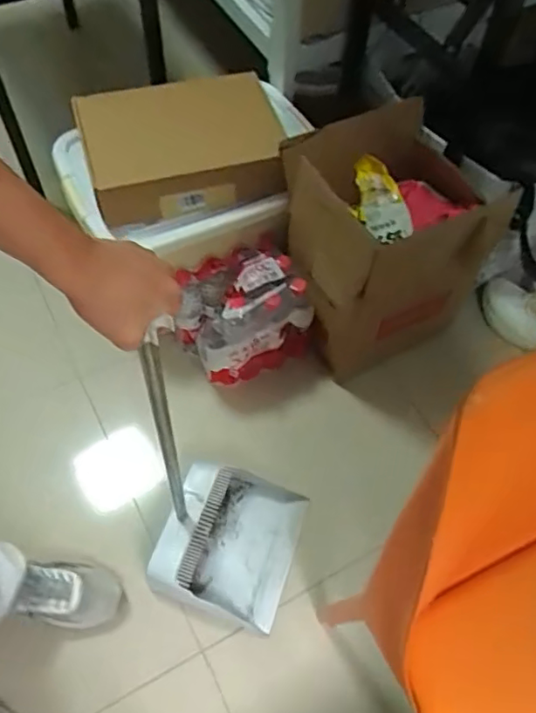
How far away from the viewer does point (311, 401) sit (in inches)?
48.83

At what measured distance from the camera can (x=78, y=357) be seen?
121.1cm

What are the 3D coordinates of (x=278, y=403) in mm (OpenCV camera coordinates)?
(24, 101, 1251)

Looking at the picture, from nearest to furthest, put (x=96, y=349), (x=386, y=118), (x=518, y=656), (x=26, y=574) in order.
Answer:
(x=518, y=656) < (x=26, y=574) < (x=386, y=118) < (x=96, y=349)

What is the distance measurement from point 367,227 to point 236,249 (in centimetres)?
26.0

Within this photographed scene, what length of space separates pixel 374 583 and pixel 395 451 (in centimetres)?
60.3

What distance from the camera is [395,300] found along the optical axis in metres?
1.054

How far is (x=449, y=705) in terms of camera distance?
652mm

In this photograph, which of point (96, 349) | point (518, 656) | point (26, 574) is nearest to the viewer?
point (518, 656)

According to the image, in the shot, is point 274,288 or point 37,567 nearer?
point 37,567

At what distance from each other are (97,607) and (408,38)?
1.300 meters

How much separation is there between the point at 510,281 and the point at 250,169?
28.32 inches

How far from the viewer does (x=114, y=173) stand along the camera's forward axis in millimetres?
1535

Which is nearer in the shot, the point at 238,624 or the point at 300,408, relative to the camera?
the point at 238,624

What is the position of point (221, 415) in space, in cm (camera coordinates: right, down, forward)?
(-9.9, 12.5, 123.4)

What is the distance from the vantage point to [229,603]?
1008mm

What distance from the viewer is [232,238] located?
1121 millimetres

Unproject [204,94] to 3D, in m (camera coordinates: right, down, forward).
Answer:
(-0.128, -0.533, 1.204)

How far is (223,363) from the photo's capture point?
113.7 cm

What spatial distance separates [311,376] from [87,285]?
0.871m

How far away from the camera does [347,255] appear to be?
104.1 cm

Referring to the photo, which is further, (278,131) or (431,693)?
(278,131)

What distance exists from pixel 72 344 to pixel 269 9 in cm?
77.8
